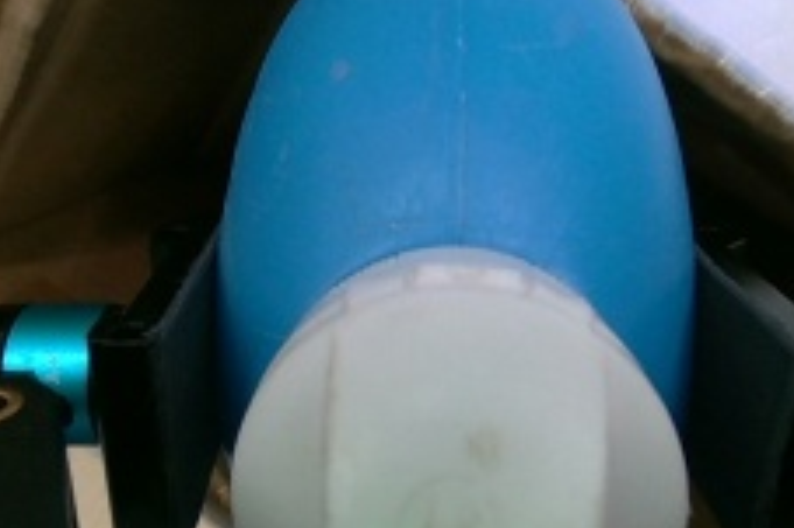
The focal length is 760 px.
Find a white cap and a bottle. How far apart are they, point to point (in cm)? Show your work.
White cap: at (459, 501), depth: about 5.6 cm
Bottle: at (456, 201), depth: about 7.4 cm
Difference in the image plane: about 2.3 cm
Depth difference = 7.4 - 5.6 = 1.8 cm
Distance = sqrt(difference in the image plane^2 + depth difference^2) = sqrt(2.3^2 + 1.8^2) = 2.9 cm
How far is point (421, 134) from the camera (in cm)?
7.7
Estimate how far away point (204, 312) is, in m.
0.088
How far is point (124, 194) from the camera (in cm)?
20.0
